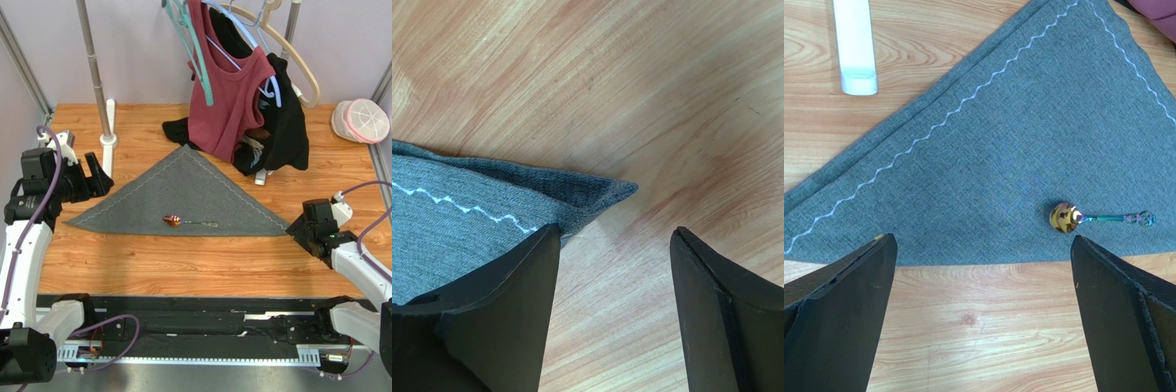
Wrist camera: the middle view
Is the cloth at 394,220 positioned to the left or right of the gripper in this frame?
left
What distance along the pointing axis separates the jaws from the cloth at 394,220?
approx. 4.3 centimeters
